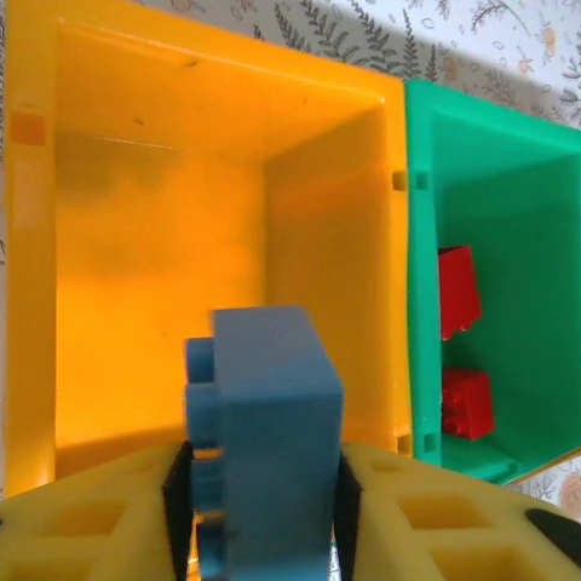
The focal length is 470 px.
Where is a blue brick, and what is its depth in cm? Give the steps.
Location: (268, 436)
Edges: (189, 443), (340, 443)
Size in the image = 340 - 189 = 151 px
Real size ≈ 2.5 cm
Distance = focal length × real size / size in the image = 470 × 2.5 / 151 = 7.8 cm
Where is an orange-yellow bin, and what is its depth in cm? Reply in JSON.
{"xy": [32, 303], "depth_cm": 10.2}
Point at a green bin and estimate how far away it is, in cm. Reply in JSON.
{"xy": [425, 145], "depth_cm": 16.1}
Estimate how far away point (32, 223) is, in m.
0.10
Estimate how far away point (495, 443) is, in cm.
24.6
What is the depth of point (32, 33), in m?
0.10
